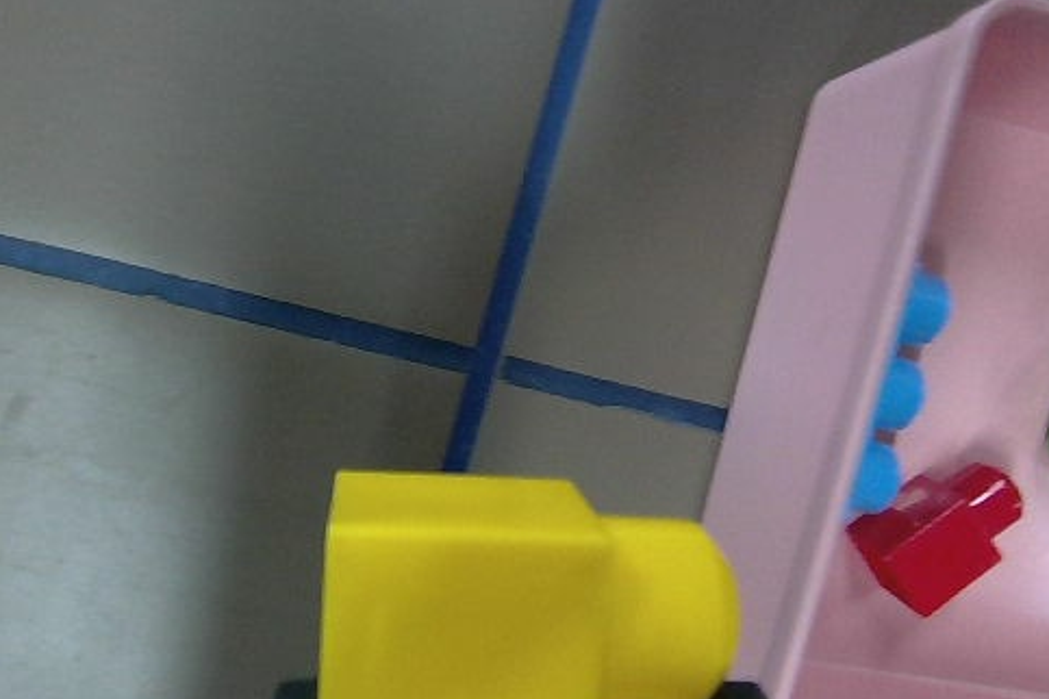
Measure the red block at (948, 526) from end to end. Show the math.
True span ≈ 6.1 cm
Opposite edges: (879, 577), (1011, 482)
Span in the image = √((1011 - 879)² + (577 - 482)²) = 163 px
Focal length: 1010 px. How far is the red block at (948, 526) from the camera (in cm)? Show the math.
Distance from the camera = focal length · true span / span in the image = 1010 · 6.1 / 163 = 37.8 cm
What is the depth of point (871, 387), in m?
0.282
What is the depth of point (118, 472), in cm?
36.2
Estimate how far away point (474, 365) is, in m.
0.372
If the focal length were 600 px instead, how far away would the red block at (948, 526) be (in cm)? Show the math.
Distance from the camera = focal length · true span / span in the image = 600 · 6.1 / 163 = 22.5 cm
